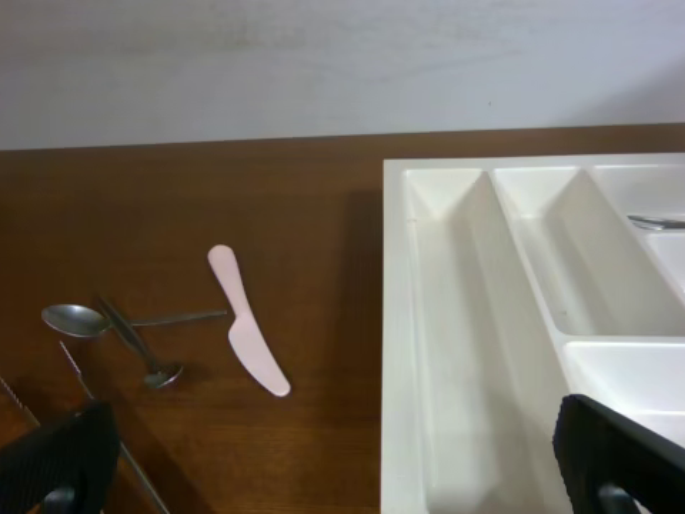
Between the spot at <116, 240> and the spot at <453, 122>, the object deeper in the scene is the spot at <453, 122>.
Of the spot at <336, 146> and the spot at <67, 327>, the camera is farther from the spot at <336, 146>.
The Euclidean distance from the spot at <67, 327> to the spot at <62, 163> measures 34.3 cm.
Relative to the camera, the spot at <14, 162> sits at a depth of 60.7 cm.
